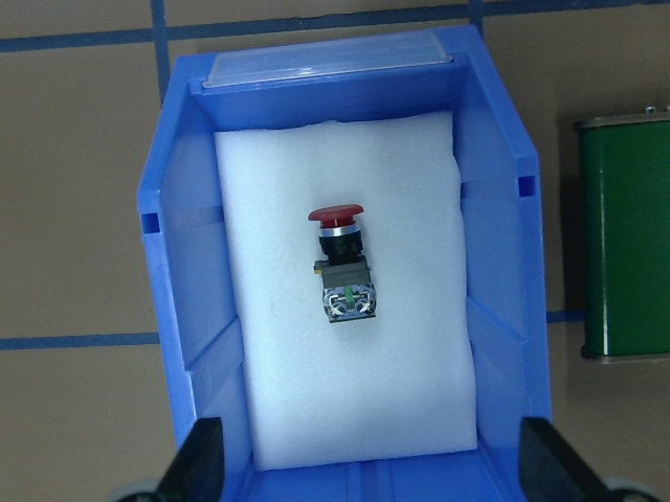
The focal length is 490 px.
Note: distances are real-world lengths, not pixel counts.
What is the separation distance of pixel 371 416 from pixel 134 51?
1.086 feet

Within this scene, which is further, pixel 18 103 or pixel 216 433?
pixel 18 103

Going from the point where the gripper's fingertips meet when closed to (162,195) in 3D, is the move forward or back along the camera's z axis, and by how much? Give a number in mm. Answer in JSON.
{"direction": "forward", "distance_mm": 92}

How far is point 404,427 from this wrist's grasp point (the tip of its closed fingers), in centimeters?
22.3

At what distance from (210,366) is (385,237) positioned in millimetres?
149

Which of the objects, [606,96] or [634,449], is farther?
[634,449]

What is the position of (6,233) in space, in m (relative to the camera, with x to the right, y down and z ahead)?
(-0.266, -0.016, 0.389)

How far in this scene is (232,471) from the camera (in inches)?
12.70

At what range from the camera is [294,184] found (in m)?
0.349

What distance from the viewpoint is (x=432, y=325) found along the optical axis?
1.176 feet

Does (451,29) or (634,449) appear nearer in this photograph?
(451,29)

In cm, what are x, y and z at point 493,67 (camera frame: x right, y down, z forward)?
(9.2, -11.0, 28.6)

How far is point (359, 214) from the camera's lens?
35.0cm

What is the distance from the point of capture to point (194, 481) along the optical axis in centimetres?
11.7

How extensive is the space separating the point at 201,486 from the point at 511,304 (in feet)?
0.640

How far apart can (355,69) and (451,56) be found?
0.197 feet

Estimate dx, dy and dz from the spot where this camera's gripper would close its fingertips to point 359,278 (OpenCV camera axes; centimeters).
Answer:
(0.2, -4.0, 16.5)

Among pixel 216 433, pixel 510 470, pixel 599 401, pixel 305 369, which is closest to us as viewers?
pixel 216 433

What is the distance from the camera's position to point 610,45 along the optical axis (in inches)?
14.32

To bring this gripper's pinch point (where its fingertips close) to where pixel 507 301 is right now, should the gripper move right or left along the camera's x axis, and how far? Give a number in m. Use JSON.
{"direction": "right", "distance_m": 0.082}

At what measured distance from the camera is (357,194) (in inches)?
13.72

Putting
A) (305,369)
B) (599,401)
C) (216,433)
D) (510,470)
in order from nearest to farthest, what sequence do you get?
(216,433) → (510,470) → (305,369) → (599,401)

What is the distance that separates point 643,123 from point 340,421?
28.9cm

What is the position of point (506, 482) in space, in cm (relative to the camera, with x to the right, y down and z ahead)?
(10.8, 14.7, 31.1)

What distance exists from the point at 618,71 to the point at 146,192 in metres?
0.348

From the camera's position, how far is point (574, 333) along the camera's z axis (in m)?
0.388

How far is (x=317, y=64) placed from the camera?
307mm
